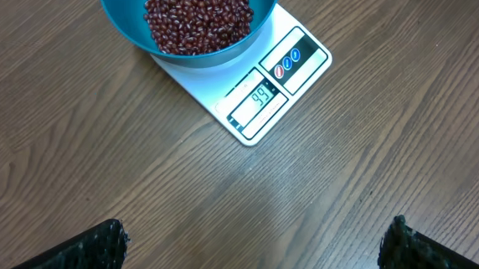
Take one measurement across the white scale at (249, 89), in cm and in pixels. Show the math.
True size ≈ 15.2 cm
Edge pixels: (201, 104), (288, 12)
Size in pixels = √((288 - 201)² + (104 - 12)²) = 127 px
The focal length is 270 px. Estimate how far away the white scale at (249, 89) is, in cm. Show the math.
Depth = focal length · true size / size in pixels = 270 · 15.2 / 127 = 32.3 cm
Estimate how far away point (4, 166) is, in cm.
31.3
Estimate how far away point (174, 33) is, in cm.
28.8
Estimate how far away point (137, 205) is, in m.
0.31
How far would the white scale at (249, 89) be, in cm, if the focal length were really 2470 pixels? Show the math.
Depth = focal length · true size / size in pixels = 2470 · 15.2 / 127 = 295.6 cm
